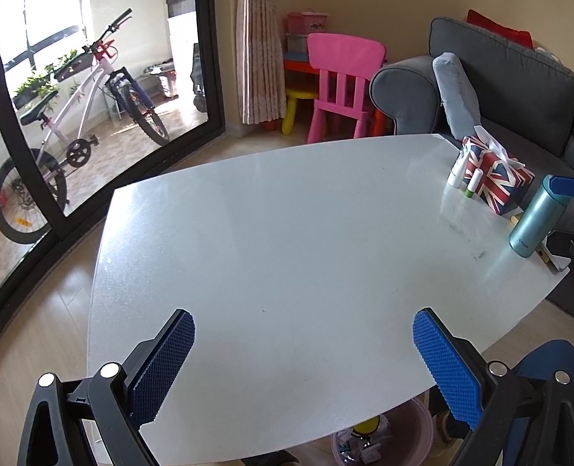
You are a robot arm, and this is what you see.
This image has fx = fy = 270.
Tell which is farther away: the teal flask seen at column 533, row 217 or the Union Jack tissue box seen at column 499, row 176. Union Jack tissue box
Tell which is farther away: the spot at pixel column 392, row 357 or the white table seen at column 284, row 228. white table seen at column 284, row 228
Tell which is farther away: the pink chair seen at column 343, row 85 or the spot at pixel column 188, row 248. pink chair seen at column 343, row 85
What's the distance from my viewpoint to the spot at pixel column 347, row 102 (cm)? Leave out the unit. 115
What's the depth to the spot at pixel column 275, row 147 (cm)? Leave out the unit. 144
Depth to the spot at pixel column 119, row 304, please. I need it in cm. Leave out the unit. 33
